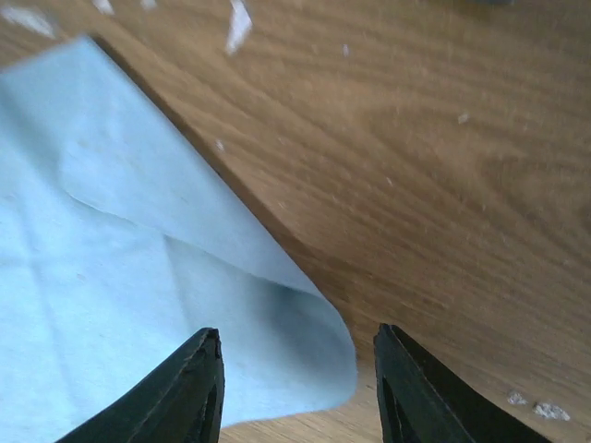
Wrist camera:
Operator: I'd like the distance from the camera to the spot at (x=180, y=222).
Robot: Around 11.6 centimetres.
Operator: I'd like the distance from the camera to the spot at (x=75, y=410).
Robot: Around 12.9 centimetres.
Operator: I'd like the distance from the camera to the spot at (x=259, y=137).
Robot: Around 11.0 centimetres.
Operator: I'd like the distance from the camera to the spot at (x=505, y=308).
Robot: Around 10.6 centimetres.
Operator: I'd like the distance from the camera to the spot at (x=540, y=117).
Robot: Around 10.0 centimetres.
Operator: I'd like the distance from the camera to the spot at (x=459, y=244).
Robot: Around 10.6 centimetres.
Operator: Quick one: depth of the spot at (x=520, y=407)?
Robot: 10.9 centimetres, roughly.
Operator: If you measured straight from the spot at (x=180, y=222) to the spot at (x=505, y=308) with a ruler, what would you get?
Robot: Around 10.3 centimetres, point to point.
